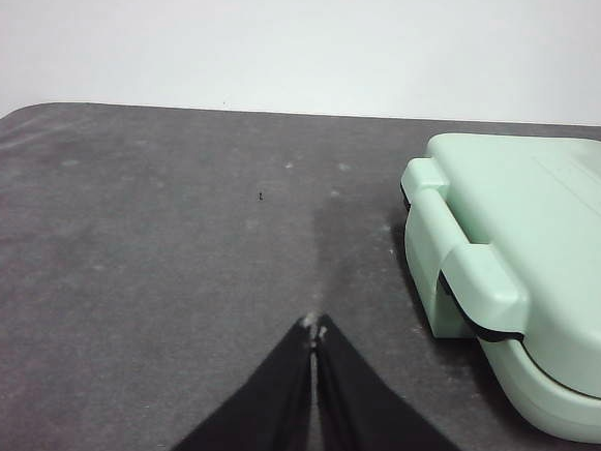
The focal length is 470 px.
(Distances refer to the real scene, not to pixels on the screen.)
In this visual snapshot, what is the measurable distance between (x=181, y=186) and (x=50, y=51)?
34.4 cm

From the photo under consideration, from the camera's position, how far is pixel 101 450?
23.3 cm

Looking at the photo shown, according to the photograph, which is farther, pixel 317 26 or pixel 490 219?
pixel 317 26

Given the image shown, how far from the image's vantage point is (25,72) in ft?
2.179

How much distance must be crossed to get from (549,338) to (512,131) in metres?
0.552

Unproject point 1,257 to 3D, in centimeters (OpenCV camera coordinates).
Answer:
(-22.5, 2.4, 36.2)

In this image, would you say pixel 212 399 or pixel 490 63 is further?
pixel 490 63

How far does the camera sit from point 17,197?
44.2 cm

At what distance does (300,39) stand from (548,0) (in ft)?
1.147

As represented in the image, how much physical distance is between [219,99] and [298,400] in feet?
2.143

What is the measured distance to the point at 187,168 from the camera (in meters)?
0.520

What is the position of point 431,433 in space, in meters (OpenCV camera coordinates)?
(0.020, 0.031, 0.071)

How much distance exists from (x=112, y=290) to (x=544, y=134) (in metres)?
0.626

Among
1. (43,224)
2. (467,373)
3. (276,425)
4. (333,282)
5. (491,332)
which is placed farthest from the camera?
(43,224)

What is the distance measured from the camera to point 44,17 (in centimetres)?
62.8

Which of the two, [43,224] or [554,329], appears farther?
[43,224]

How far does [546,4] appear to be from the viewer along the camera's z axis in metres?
0.645

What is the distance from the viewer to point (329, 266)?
37.1cm

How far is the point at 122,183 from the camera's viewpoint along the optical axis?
0.478m

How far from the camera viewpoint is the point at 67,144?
55.9 cm

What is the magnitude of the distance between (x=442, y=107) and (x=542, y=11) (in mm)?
182

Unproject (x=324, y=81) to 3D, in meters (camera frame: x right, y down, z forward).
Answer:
(0.035, -0.213, 0.689)

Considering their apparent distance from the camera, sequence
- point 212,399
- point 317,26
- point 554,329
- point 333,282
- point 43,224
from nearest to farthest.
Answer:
point 554,329 → point 212,399 → point 333,282 → point 43,224 → point 317,26
